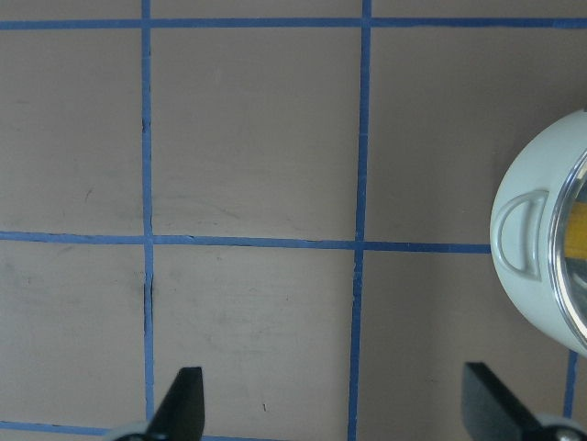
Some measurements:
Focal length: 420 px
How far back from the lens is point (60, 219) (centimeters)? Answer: Approximately 49.1 cm
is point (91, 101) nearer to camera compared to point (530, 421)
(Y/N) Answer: N
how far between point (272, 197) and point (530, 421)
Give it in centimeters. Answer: Approximately 38.0 cm
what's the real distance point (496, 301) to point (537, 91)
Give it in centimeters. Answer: Approximately 22.8 cm
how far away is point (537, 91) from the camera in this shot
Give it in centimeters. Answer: Approximately 44.4 cm
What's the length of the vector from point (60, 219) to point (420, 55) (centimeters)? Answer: Approximately 44.1 cm
